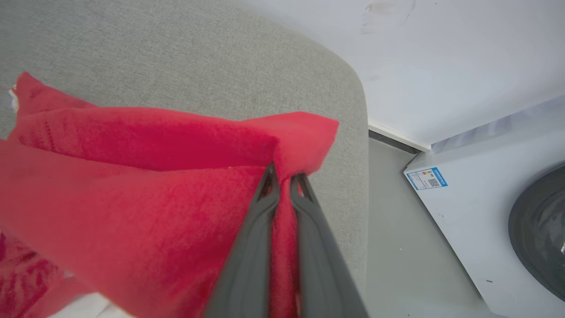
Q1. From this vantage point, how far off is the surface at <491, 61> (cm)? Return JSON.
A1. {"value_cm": 44.0}

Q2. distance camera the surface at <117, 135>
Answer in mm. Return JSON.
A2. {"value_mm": 147}

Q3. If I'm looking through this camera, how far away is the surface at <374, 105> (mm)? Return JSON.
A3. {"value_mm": 632}

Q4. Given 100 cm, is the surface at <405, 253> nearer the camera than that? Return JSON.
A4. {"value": true}

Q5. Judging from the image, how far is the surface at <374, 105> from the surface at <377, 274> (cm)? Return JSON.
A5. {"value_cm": 55.3}

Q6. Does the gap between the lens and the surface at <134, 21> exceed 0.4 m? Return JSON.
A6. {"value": false}

